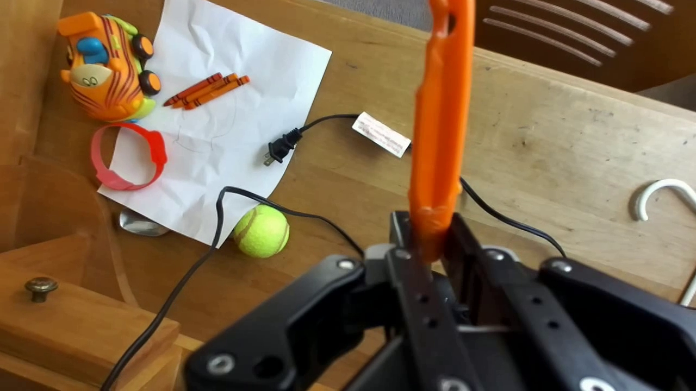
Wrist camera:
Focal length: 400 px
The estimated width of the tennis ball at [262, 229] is 2.4 in.
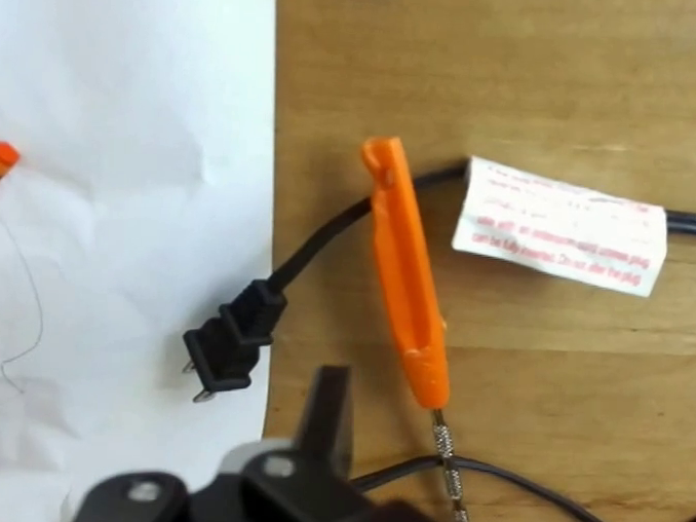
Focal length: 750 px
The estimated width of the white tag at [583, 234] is 1.1 in.
